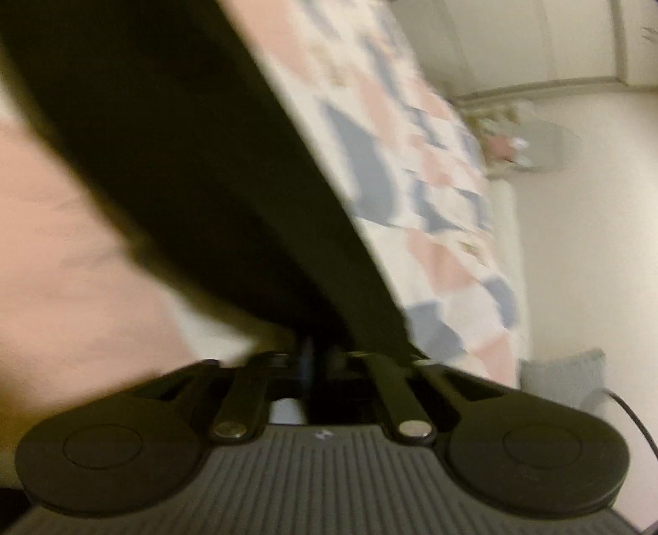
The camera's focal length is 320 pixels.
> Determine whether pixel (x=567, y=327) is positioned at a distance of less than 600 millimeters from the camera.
No
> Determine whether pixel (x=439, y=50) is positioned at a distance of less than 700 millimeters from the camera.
No
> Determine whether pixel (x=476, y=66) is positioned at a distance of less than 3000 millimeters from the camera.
Yes
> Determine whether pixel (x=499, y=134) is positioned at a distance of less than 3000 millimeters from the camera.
Yes
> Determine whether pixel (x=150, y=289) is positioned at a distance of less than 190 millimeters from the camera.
Yes
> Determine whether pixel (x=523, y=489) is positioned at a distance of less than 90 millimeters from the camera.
Yes
